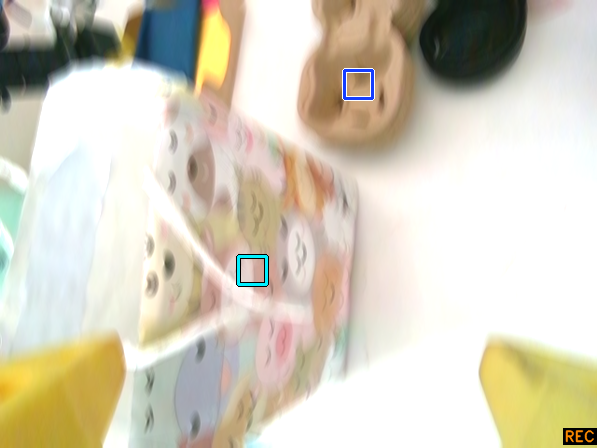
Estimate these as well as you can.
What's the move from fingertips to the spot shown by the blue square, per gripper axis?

6.0 centimeters to the right, 3.1 centimeters up and 33.7 centimeters forward

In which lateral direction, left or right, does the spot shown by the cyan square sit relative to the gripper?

left

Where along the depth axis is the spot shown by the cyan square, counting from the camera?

21.8 centimeters

